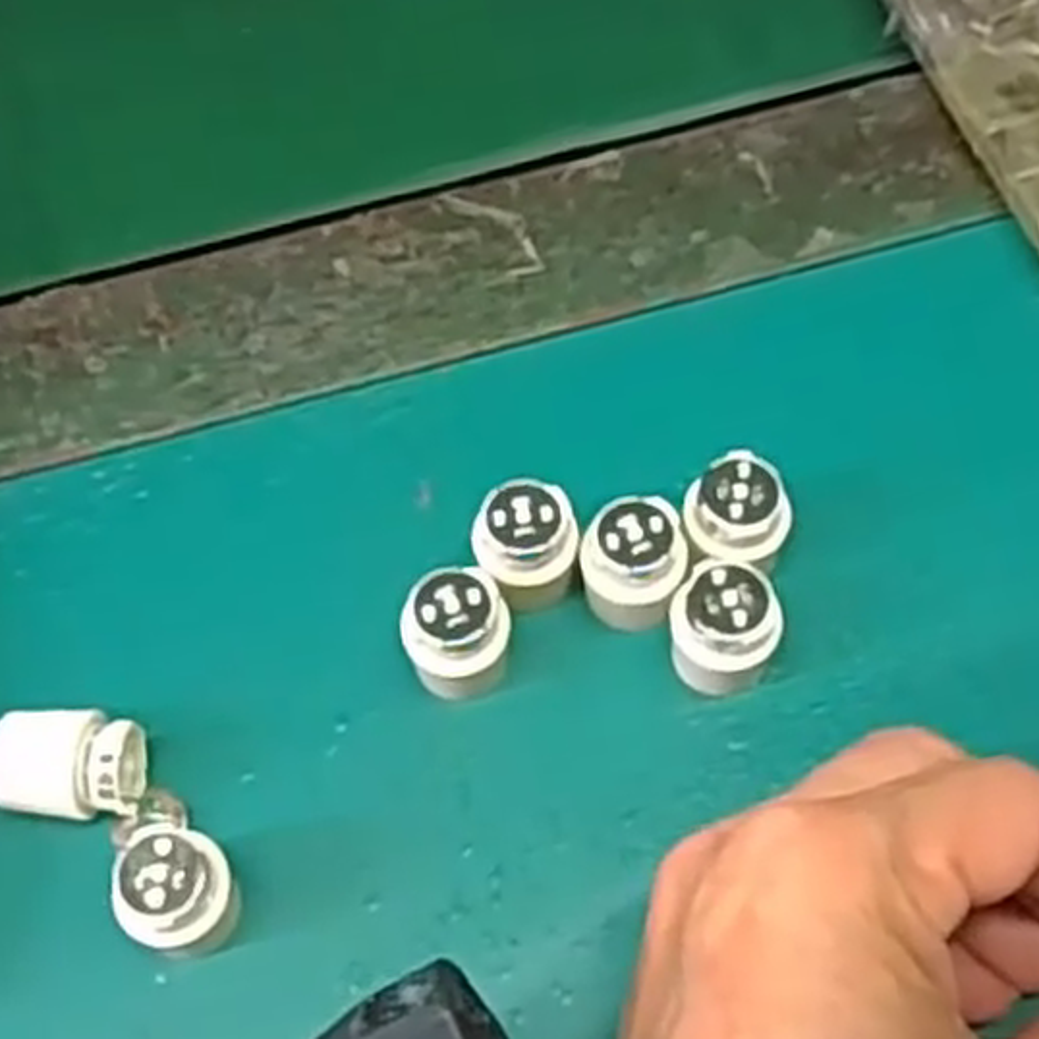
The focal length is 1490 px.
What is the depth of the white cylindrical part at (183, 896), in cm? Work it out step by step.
Opposite edges: (169, 823), (169, 954)
Real size ≈ 2.5 cm
Apparent size = 954 − 823 = 131 px
Depth = focal length × real size ÷ apparent size = 1490 × 2.5 ÷ 131 = 28.4 cm
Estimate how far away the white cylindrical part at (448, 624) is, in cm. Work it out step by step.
Opposite edges: (455, 565), (455, 699)
Real size ≈ 2.7 cm
Apparent size = 699 − 565 = 134 px
Depth = focal length × real size ÷ apparent size = 1490 × 2.7 ÷ 134 = 30.0 cm
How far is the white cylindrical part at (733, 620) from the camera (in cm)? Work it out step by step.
Opposite edges: (725, 560), (725, 696)
Real size ≈ 2.7 cm
Apparent size = 696 − 560 = 136 px
Depth = focal length × real size ÷ apparent size = 1490 × 2.7 ÷ 136 = 29.6 cm
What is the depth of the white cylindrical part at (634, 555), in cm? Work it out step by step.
Opposite edges: (634, 495), (634, 631)
Real size ≈ 2.8 cm
Apparent size = 631 − 495 = 136 px
Depth = focal length × real size ÷ apparent size = 1490 × 2.8 ÷ 136 = 30.7 cm
